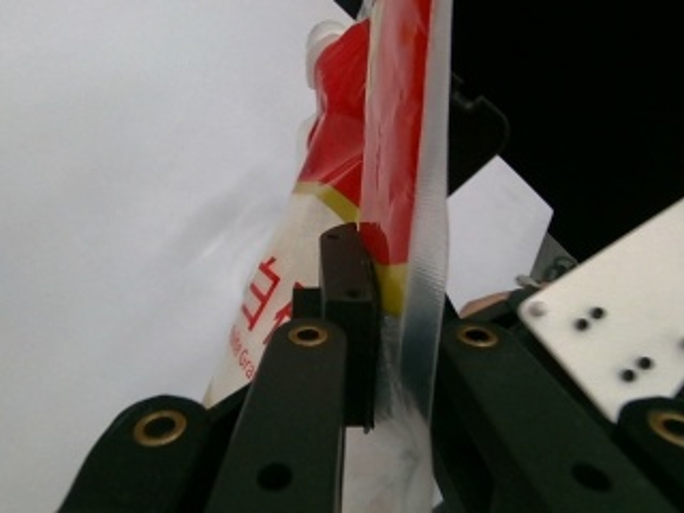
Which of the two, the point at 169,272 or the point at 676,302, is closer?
the point at 676,302

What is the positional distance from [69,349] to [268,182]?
185mm

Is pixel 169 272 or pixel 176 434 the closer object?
pixel 176 434

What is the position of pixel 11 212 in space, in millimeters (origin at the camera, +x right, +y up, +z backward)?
(-191, 25, -256)

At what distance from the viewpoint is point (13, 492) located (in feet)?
0.669

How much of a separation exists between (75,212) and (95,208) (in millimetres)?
11

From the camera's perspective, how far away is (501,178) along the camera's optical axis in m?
0.531

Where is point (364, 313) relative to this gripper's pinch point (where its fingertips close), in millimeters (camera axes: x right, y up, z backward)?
(0, -8, 30)

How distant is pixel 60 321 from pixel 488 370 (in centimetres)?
25.0

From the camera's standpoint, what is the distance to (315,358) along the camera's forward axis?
2.72 inches

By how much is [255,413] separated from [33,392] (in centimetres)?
22.6

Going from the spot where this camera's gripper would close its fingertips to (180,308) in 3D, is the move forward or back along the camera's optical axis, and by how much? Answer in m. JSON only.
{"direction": "forward", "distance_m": 0.171}

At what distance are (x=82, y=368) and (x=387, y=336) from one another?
21.9 cm

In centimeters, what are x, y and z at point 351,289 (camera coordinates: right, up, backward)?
(0.2, -0.6, -8.5)

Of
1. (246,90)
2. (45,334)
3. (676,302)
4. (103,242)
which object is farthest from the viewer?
(246,90)

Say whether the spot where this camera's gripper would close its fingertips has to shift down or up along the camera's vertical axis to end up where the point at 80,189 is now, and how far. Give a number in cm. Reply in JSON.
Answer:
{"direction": "up", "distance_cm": 4.5}

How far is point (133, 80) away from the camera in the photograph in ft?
1.116

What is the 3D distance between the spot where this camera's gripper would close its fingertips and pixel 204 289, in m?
0.207

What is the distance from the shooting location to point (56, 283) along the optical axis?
0.252 meters

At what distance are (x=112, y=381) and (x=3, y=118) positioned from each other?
18.0cm

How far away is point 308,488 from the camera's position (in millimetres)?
48

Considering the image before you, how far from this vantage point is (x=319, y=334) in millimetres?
76

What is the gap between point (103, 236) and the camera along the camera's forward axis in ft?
0.911

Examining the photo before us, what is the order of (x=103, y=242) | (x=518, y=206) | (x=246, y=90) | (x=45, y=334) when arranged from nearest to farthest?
(x=45, y=334) → (x=103, y=242) → (x=246, y=90) → (x=518, y=206)

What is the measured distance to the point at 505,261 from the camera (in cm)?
46.9

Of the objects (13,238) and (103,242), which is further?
(103,242)

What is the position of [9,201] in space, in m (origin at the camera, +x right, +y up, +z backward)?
(-0.193, 0.032, -0.258)
